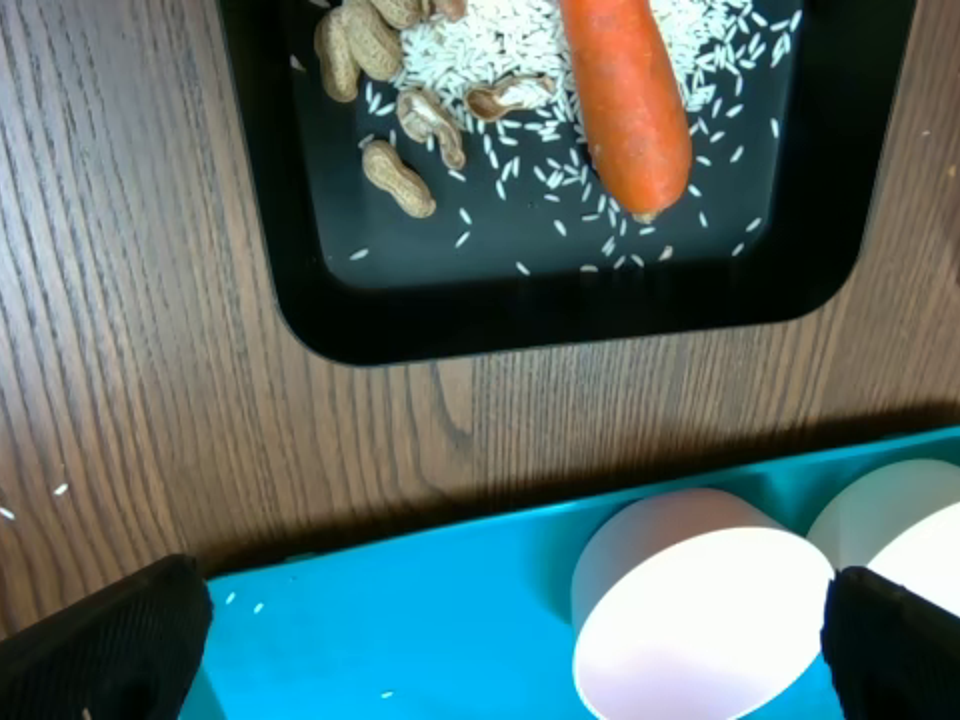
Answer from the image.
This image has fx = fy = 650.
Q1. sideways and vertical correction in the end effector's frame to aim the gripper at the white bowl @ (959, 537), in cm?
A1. Right 19.3 centimetres; down 12.0 centimetres

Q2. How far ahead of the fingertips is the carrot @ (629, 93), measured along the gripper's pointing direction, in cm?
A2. 13.1 centimetres

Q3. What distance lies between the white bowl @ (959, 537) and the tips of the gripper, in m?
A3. 0.271 metres

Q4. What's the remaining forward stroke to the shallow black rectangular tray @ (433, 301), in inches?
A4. 5.7 inches

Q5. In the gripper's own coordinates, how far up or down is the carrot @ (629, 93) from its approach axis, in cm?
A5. Up 6.0 centimetres

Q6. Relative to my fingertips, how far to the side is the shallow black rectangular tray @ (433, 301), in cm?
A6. Left 3.0 centimetres

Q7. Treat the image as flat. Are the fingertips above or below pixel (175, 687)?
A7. Above

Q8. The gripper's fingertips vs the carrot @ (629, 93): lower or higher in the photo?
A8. Lower

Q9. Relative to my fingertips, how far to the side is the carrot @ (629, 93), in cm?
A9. Right 3.2 centimetres

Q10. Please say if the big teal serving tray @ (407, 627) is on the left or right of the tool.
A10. Left

